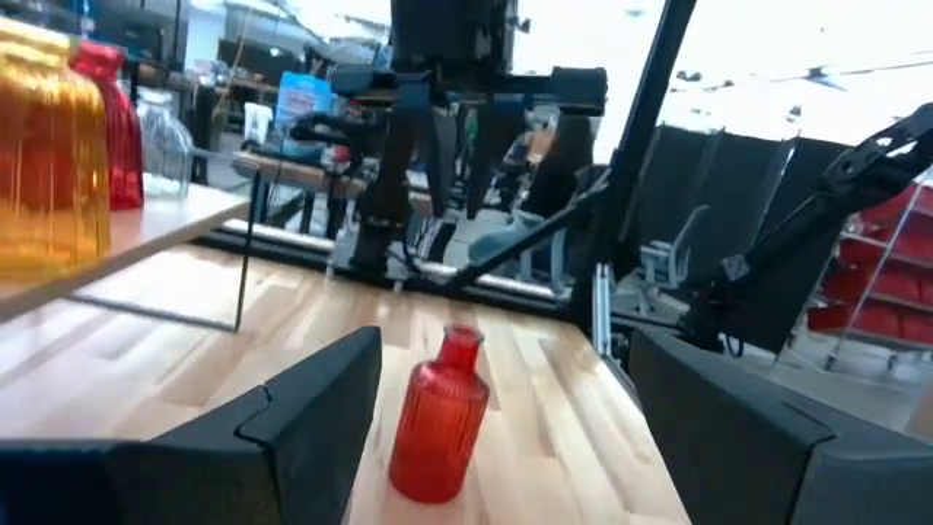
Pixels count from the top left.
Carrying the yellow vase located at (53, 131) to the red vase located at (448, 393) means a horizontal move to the right in the frame.
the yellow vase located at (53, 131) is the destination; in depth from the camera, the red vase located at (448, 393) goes closer
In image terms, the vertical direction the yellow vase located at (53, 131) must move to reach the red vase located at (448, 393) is down.
